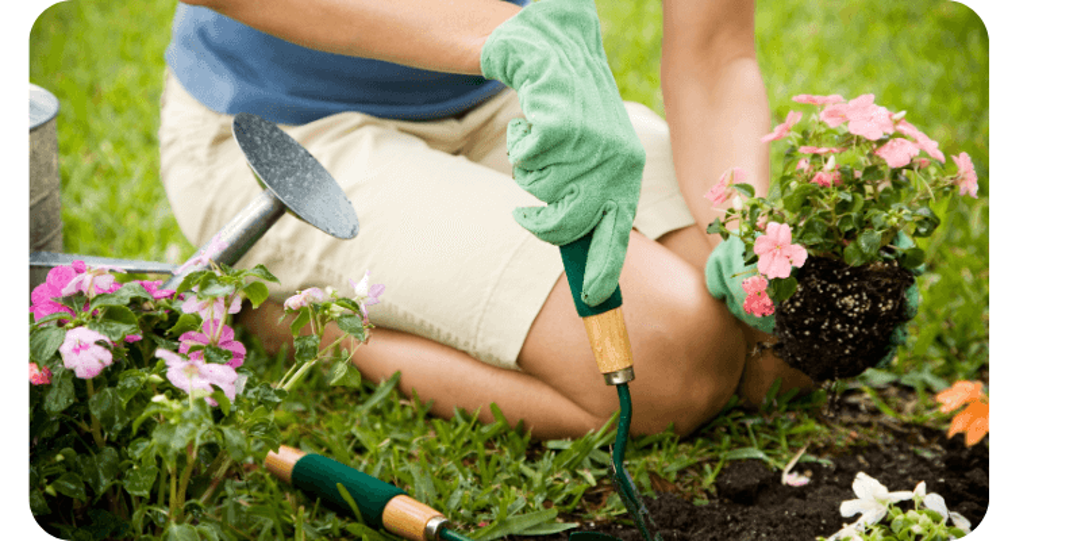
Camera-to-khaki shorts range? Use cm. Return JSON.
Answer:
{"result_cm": 97}
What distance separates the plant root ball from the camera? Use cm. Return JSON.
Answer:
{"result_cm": 88}
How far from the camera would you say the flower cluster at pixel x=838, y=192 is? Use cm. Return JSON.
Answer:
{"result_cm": 85}
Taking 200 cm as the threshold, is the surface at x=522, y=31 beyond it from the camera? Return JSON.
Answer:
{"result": false}
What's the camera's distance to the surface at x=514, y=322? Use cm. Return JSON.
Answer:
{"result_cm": 95}
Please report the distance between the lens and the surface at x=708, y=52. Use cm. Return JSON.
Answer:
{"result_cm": 109}
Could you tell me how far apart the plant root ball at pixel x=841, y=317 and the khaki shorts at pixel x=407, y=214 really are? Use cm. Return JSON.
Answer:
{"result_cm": 35}
